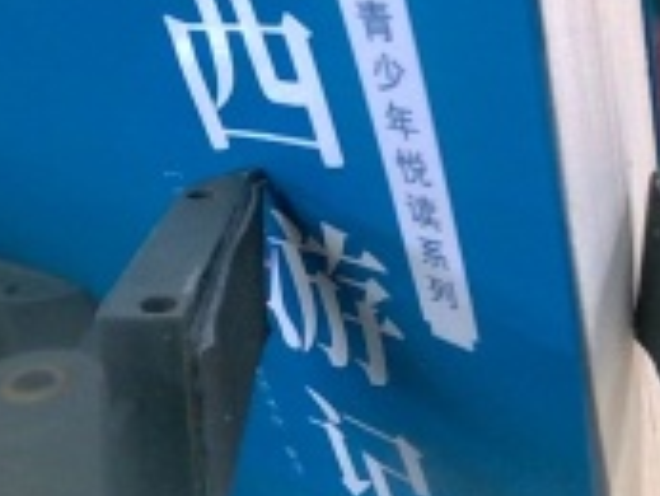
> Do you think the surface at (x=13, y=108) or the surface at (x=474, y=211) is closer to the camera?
surface at (x=474, y=211)
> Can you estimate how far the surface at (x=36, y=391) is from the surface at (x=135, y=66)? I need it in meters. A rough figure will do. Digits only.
0.06
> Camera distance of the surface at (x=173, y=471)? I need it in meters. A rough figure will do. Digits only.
0.07
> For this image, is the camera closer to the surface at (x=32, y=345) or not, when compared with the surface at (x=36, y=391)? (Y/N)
N
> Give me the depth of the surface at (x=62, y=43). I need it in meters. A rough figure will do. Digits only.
0.11
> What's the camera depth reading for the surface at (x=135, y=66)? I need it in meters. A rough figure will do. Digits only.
0.11
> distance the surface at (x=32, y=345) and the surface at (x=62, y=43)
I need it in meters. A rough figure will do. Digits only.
0.06
